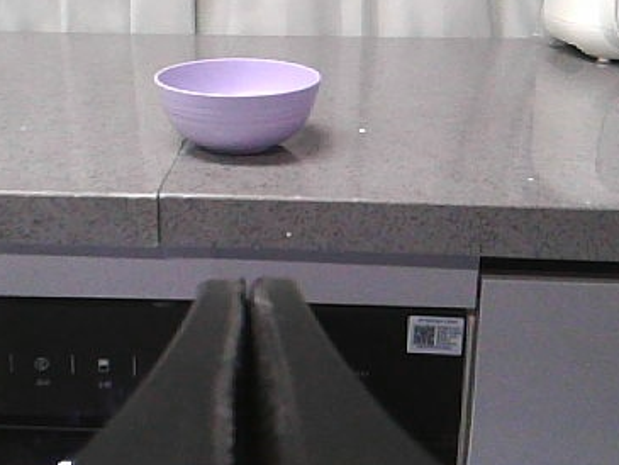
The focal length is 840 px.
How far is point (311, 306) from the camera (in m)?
0.616
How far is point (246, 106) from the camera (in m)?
0.616
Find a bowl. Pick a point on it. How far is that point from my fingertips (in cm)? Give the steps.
Where the fingertips would meet: pixel (249, 341), depth ~ 12.0 cm
Bowl: pixel (229, 106), depth ~ 61.7 cm
Forward = object depth - fingertip depth = 61.7 - 12.0 = 49.7 cm
Right of the fingertips ~ -1.4 cm
Down from the fingertips ~ -4.9 cm
Straight-line distance = sqrt(forward**2 + right**2 + down**2) = sqrt(49.7**2 + (-1.4)**2 + (-4.9)**2) = 50.0 cm
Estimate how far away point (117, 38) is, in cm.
115.9
